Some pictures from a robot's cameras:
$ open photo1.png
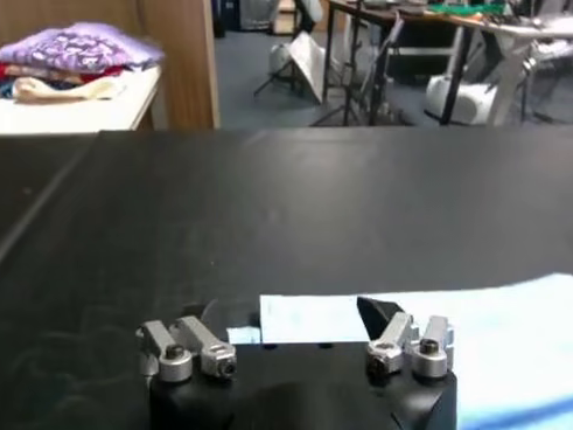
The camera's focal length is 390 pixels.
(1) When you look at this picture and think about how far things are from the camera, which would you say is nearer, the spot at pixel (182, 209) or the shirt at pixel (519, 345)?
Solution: The shirt at pixel (519, 345) is closest.
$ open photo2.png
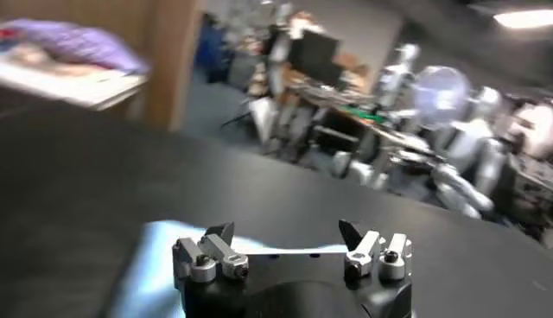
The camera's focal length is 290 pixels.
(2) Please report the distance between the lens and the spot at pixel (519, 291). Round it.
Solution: Its depth is about 47 centimeters.
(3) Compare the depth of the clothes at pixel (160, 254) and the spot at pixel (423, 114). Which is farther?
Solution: I think the spot at pixel (423, 114).
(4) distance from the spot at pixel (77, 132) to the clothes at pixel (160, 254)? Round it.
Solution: Somewhere around 29 centimeters.
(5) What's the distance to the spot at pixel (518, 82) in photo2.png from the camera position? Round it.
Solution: Roughly 550 centimeters.
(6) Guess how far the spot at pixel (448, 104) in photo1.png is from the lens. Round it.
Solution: I'd estimate 234 centimeters.
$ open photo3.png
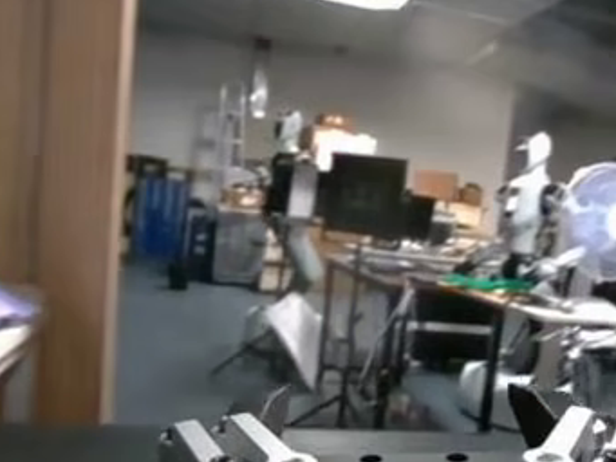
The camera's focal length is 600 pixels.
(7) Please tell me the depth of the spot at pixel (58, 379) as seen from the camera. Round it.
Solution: It's roughly 110 centimeters from the lens.
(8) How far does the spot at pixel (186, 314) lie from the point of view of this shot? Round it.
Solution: Maybe 467 centimeters.
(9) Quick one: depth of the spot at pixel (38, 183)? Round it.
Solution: Its depth is about 121 centimeters.
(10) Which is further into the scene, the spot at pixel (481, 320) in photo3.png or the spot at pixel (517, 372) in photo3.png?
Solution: The spot at pixel (481, 320) in photo3.png is further away.
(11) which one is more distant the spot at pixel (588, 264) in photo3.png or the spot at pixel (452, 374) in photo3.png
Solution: My answer is the spot at pixel (452, 374) in photo3.png.
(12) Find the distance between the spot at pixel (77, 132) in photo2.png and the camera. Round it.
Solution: It's roughly 44 centimeters from the lens.
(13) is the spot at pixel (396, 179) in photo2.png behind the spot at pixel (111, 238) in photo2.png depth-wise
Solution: yep
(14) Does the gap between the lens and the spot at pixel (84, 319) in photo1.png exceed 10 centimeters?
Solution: yep
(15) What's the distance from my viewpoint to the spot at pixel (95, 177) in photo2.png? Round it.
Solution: 35 centimeters from the camera.
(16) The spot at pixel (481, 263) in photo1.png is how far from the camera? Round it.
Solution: Its depth is about 34 centimeters.
